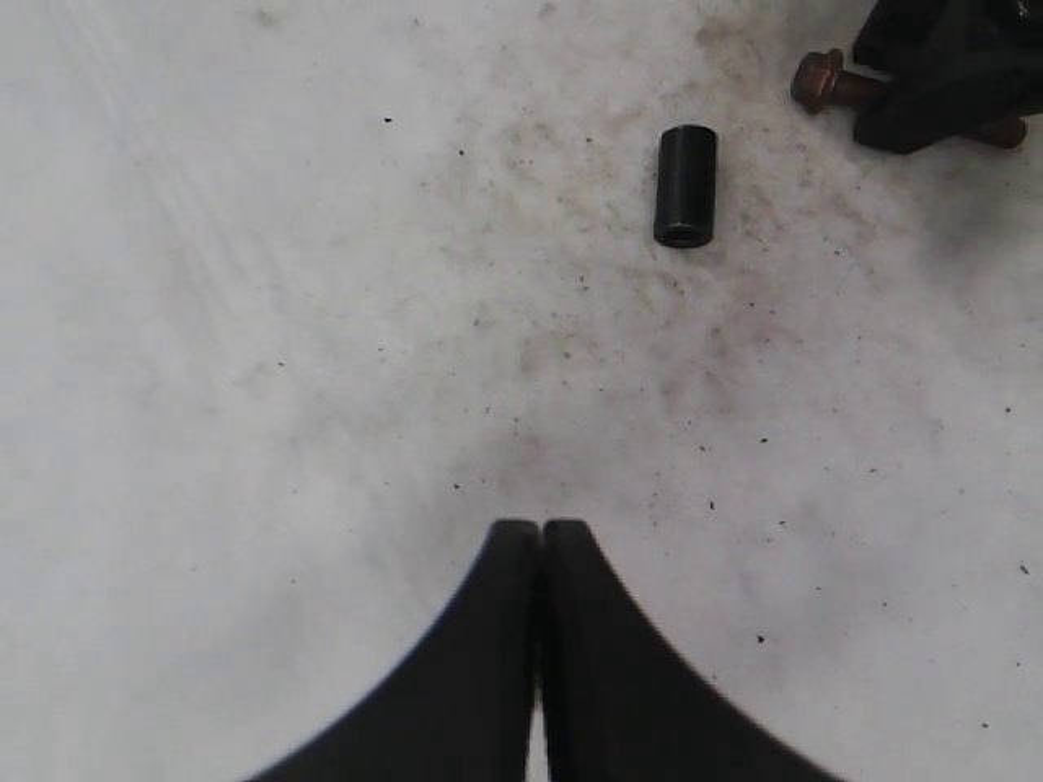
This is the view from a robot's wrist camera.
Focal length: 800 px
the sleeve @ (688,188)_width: 0.017 m
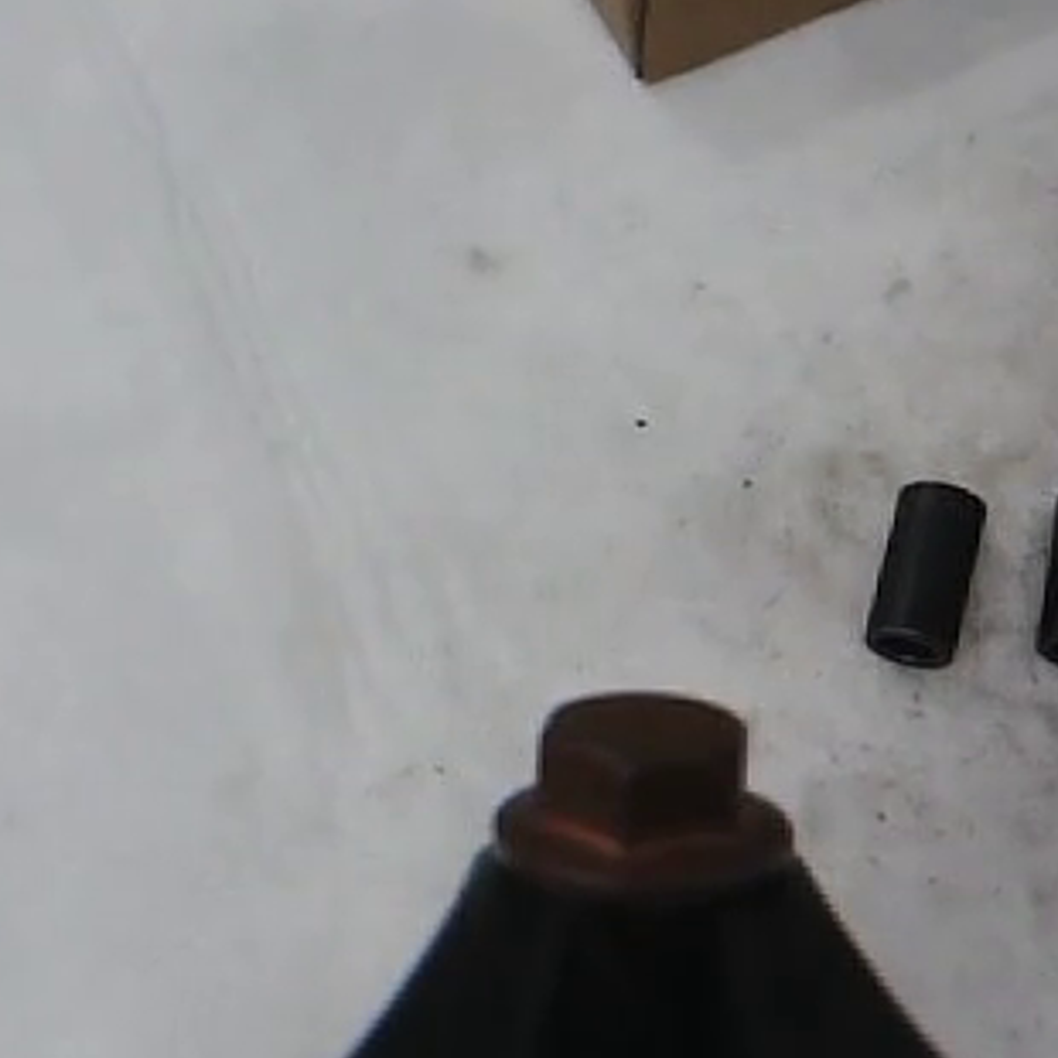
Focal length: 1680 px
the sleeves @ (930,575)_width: 0.016 m
